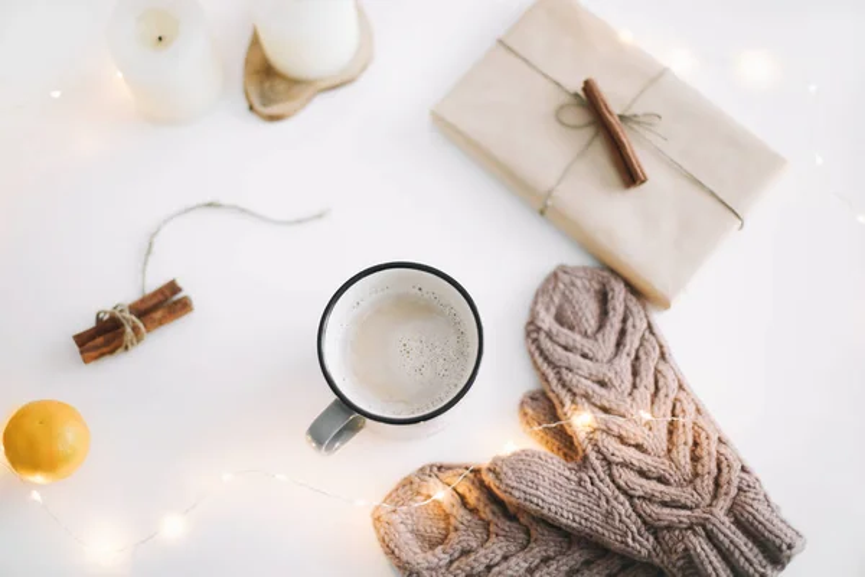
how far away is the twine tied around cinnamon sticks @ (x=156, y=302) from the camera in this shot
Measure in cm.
69.3 cm or so.
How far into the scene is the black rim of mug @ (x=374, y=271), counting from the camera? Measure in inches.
25.3 in.
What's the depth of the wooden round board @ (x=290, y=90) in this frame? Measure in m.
Maybe 0.728 m.
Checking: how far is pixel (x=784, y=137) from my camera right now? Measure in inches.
The depth is 28.7 in.
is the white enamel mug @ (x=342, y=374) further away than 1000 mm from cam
No.
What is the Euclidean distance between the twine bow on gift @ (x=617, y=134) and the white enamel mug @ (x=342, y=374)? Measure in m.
That's roughly 0.208 m.
